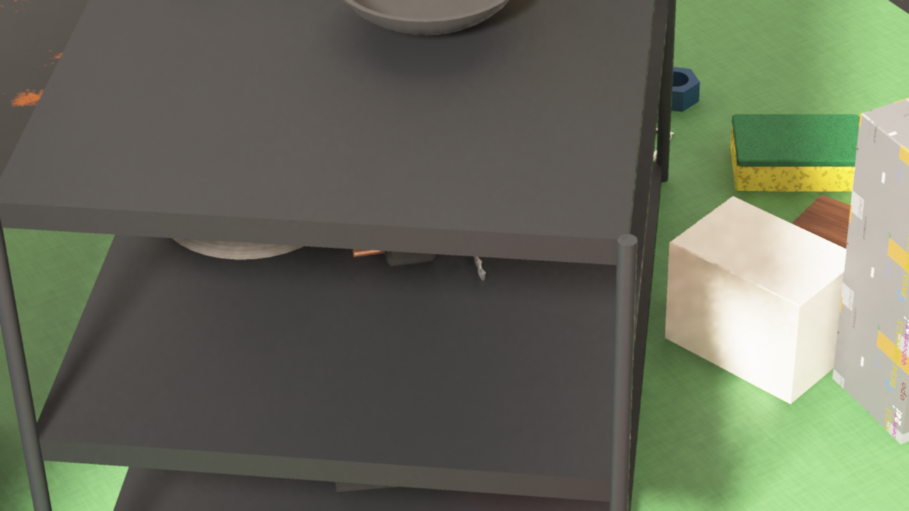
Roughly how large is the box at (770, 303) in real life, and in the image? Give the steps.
Real span ≈ 11.3 cm
Edges: (669, 255), (837, 335)
Apparent span = sqrt((837 - 669)^2 + (335 - 255)^2) = 186 px
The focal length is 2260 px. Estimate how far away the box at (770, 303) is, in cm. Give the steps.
Distance from the camera = focal length * real span / apparent span = 2260 * 11.3 / 186 = 137.3 cm
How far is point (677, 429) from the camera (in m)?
1.35
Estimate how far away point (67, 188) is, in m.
1.04
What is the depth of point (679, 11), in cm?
173.6
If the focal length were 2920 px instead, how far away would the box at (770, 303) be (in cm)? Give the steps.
Distance from the camera = focal length * real span / apparent span = 2920 * 11.3 / 186 = 177.4 cm
